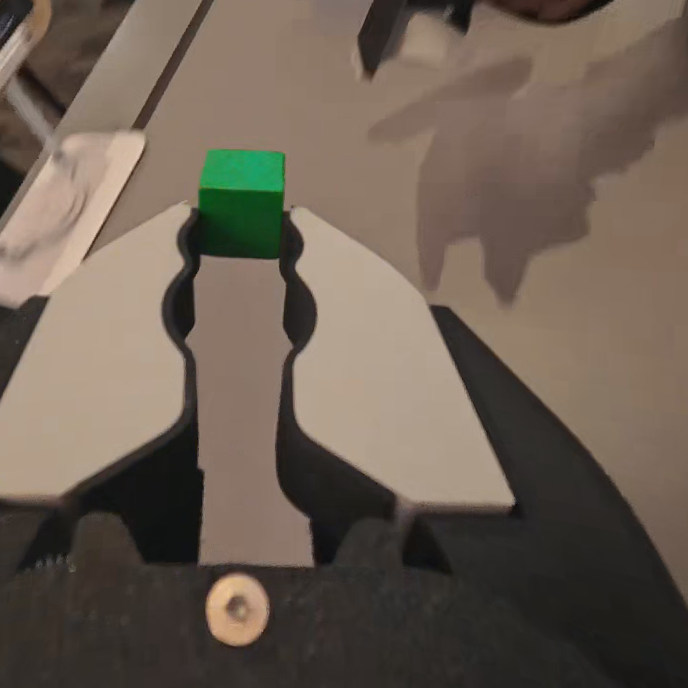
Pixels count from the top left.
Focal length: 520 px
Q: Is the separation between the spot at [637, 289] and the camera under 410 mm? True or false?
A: true
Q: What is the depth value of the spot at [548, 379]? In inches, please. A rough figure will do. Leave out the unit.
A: 12
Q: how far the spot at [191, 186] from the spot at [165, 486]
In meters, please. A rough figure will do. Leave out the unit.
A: 0.45
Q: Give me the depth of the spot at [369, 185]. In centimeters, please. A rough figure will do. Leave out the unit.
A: 40
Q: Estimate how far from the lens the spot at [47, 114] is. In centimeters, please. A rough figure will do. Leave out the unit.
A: 209
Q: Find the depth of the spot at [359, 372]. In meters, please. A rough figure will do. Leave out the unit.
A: 0.08
